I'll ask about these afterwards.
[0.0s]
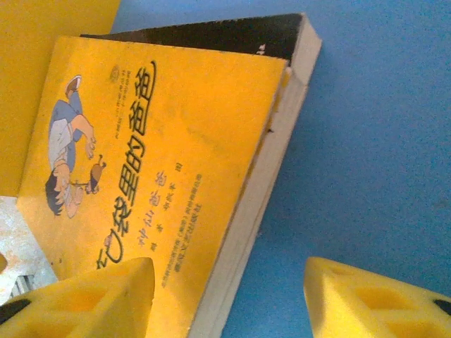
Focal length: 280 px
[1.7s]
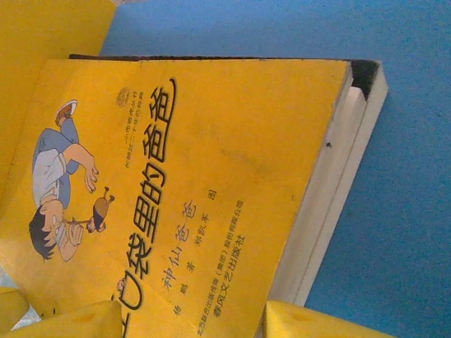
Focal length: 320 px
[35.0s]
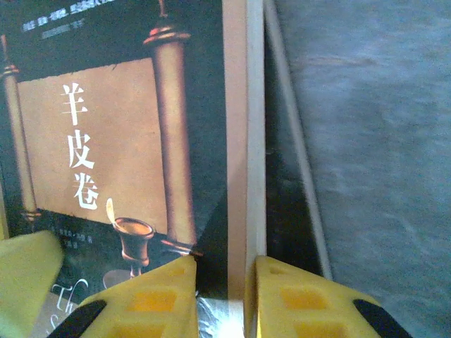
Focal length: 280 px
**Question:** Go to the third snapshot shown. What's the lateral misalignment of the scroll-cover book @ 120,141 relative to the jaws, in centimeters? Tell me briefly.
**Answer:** For the scroll-cover book @ 120,141: 3.9 centimeters to the left.

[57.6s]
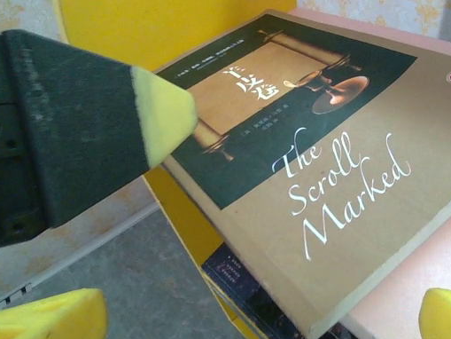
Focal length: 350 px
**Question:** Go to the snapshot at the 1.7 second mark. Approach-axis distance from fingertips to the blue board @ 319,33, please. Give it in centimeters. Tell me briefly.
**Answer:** 8.8 centimeters ahead.

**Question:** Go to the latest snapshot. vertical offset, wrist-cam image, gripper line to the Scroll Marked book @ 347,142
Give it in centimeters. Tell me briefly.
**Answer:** Moving 1.6 centimeters up aligns it.

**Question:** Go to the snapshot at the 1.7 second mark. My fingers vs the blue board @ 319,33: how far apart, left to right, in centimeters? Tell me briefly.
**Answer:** Maybe 5.6 centimeters to the right.

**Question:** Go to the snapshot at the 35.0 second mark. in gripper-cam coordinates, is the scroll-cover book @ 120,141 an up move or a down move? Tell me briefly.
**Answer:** Up from the camera's view.

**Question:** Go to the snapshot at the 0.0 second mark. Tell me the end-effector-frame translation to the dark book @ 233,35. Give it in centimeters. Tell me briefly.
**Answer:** Estimate: 0.2 centimeters to the right, 7.2 centimeters up and 6.9 centimeters forward.

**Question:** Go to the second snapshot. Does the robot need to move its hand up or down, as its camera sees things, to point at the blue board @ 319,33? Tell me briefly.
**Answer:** Direction: up.

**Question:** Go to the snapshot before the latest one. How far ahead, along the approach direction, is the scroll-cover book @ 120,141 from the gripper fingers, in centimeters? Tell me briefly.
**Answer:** About 2.3 centimeters.

